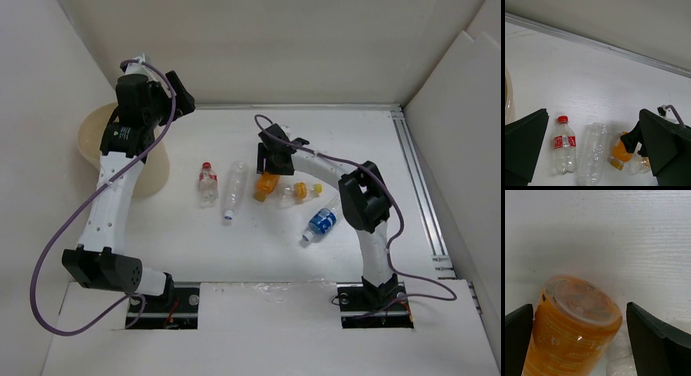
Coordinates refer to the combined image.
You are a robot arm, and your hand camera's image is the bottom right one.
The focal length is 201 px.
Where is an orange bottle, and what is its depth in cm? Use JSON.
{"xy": [571, 335], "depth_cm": 12.2}
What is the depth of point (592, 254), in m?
0.165
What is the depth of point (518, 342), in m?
0.117
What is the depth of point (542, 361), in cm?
13.2
